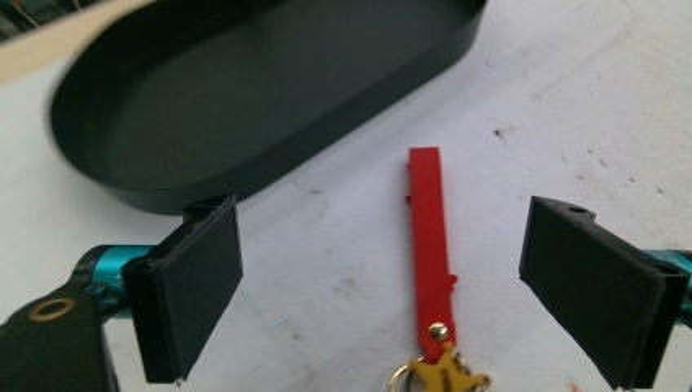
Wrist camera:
Does the gold star charm at x=444, y=373 appear closer to the camera than the tray at x=245, y=105 in this picture?
Yes.
How much distance separates the camera from the red strap at x=428, y=245? Tell me briefly.
About 17.3 cm from the camera.
Can you tell how far the point at x=510, y=360 is from the camera? Tell me briefly.
Roughly 15.7 cm from the viewpoint.
i need the depth for the point at x=22, y=209
Answer in a sentence.
It's roughly 20.5 cm from the lens.
I'd like the distance from the camera to the point at x=612, y=98. Tell me briefly.
About 22.1 cm from the camera.
Okay, the point at x=196, y=191 versus the point at x=462, y=57: which one's closer to the camera? Answer in a sentence.
The point at x=196, y=191 is in front.
